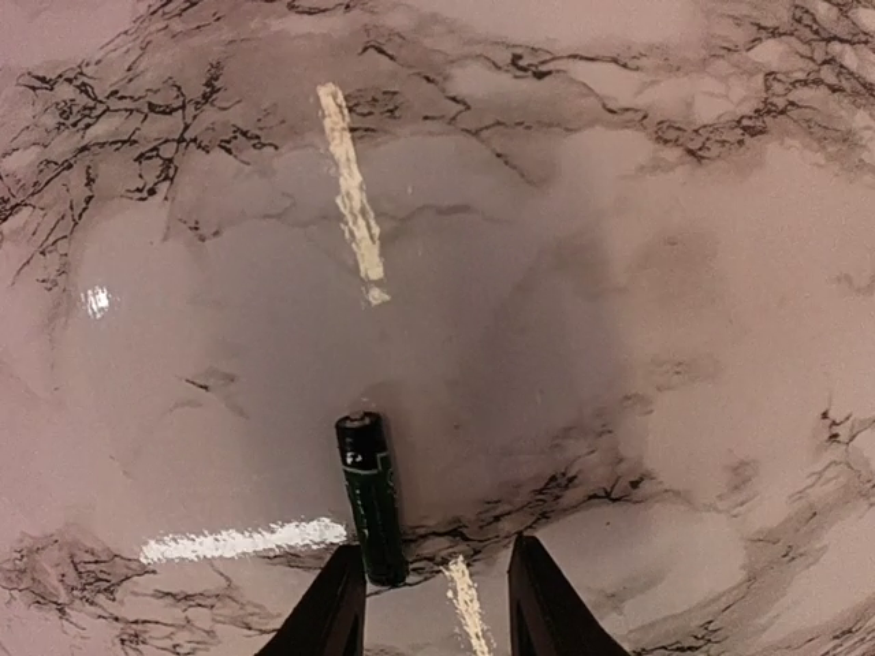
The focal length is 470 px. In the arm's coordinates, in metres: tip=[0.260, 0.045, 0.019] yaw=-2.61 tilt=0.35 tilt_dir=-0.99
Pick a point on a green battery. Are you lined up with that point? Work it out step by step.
Green battery: at (365, 458)
Where the gripper would land: (437, 529)
Gap right in the picture ≈ -0.015 m
Gap up in the picture ≈ 0.023 m
Picture right, in the arm's axes = (cos(yaw), sin(yaw)) = (cos(-2.61), sin(-2.61)) = (-0.862, -0.507)
Picture up, in the arm's axes = (-sin(yaw), cos(yaw)) = (0.507, -0.862)
Move = gap right × picture right + gap up × picture up = -0.015 × (-0.862, -0.507) + 0.023 × (0.507, -0.862) = (0.025, -0.012) m
Target = tip + move = (0.260, 0.045) + (0.025, -0.012) = (0.285, 0.033) m
Distance to move = √(0.025² + (-0.012)²) = 0.028 m
Lined up (within 0.02 m)? 0.028 ≥ 0.02, so no
